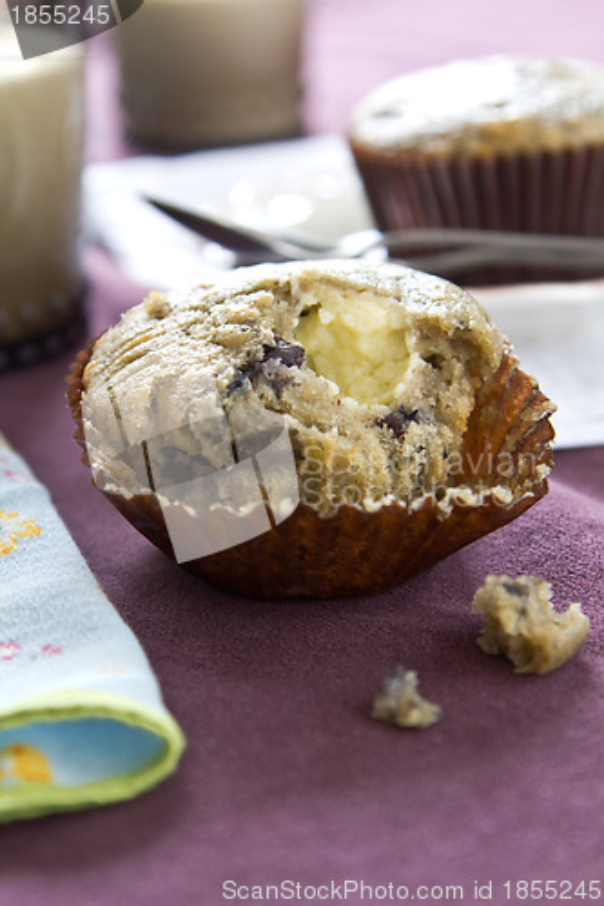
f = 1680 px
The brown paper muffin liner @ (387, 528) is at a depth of 24cm.
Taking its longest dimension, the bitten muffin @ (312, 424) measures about 7cm.
